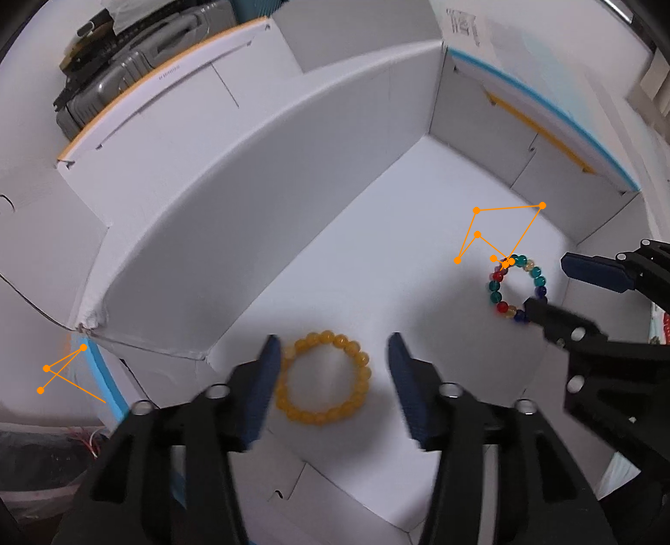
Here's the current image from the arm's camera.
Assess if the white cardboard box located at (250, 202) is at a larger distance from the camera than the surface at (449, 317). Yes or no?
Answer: No
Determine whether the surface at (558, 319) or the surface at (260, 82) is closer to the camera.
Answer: The surface at (558, 319)
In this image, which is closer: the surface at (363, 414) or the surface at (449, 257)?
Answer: The surface at (363, 414)
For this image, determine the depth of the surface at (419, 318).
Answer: Around 19.1 cm
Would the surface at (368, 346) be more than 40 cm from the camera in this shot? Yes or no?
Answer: No
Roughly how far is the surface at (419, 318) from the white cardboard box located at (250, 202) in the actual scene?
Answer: Around 14.2 cm
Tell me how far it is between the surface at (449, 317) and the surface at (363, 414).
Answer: Around 9.7 cm
